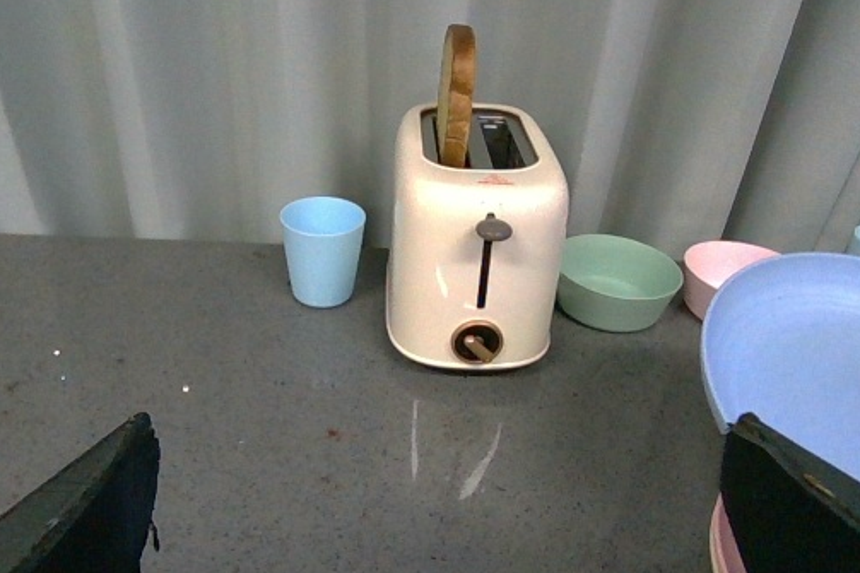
In the gripper's forward direction, the gap from the tips to the toaster @ (476,230) measures thirty-six centimetres.
Seen from the wrist camera, the light blue plate @ (811,336) is offset from the fingertips by twenty-three centimetres to the right.
The horizontal offset in the image from the tool tip to the toaster @ (476,230) is six centimetres to the right.
Ignoring sideways offset, the light blue plate @ (811,336) is ahead of the fingertips along the tool axis by twenty-four centimetres.
